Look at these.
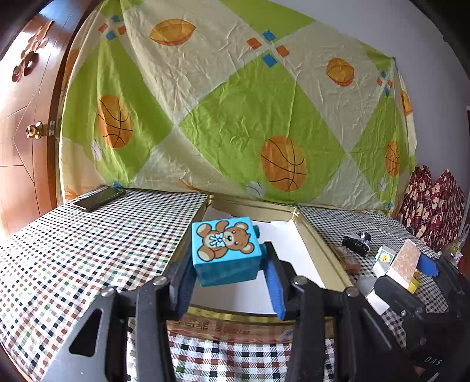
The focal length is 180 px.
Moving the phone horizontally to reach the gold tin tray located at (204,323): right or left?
right

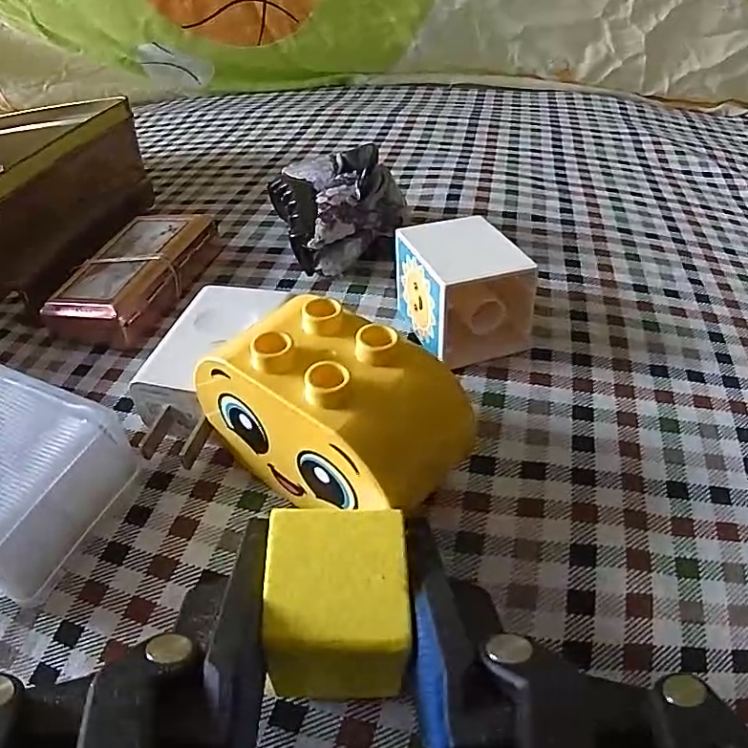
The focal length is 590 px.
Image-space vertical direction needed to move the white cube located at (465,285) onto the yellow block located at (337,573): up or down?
down

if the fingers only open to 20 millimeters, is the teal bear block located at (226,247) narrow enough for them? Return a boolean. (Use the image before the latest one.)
false

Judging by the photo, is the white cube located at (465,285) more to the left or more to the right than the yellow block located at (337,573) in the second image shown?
right

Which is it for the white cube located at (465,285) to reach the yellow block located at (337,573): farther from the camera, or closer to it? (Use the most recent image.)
closer

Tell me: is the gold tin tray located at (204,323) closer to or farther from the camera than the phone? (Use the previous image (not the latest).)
closer

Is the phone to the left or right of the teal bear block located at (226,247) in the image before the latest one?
left

